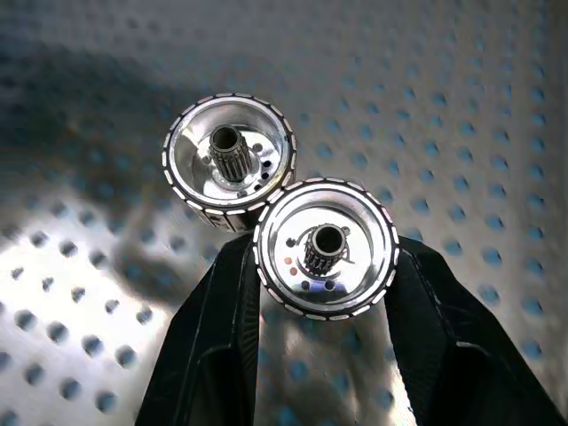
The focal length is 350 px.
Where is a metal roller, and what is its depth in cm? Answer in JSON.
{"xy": [229, 153], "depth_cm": 9.1}
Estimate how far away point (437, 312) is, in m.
0.064
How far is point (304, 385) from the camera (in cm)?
11.9
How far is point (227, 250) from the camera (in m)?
0.086
